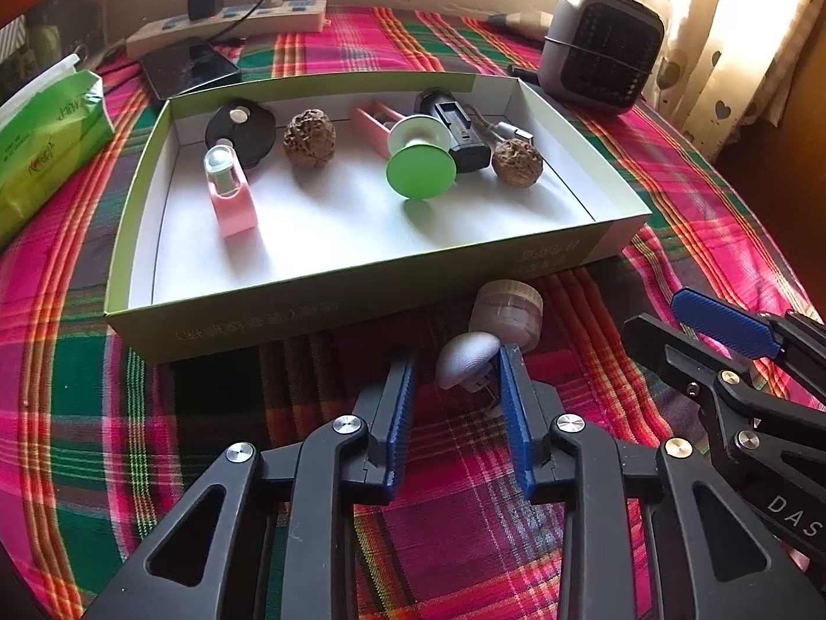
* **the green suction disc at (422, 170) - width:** 3.3 cm
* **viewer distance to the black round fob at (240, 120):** 15.4 cm
